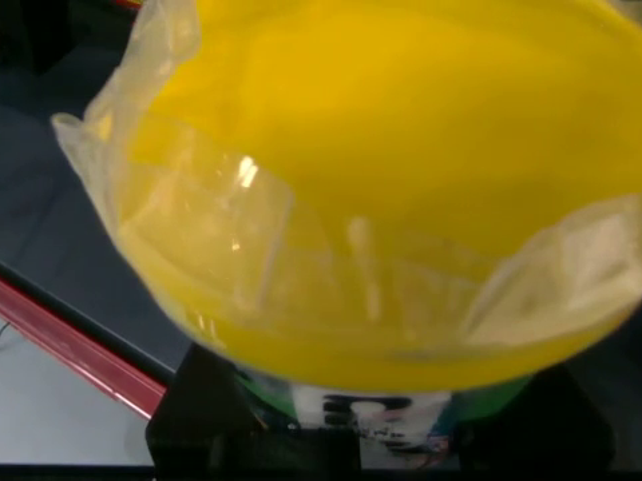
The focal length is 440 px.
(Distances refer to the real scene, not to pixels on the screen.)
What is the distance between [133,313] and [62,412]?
112.0 cm

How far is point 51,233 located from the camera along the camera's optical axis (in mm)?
361

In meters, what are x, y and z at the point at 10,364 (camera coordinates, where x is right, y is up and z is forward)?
(-0.906, -0.361, 1.266)

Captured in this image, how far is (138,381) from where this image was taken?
296 mm

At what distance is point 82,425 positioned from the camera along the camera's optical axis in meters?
1.15

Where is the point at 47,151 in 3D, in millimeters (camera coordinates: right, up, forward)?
(-265, 86, 421)

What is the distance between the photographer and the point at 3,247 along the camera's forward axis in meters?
0.36

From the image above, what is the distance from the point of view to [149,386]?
29.1 centimetres

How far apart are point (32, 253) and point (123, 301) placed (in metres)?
0.10

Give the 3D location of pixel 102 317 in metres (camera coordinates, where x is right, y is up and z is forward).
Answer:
(-0.156, -0.055, 0.310)

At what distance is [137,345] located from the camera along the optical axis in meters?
0.30

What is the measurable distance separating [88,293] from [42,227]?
91 millimetres

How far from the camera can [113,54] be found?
51.0 centimetres

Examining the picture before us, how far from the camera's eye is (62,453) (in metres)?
1.12

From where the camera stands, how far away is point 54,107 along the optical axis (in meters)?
0.46
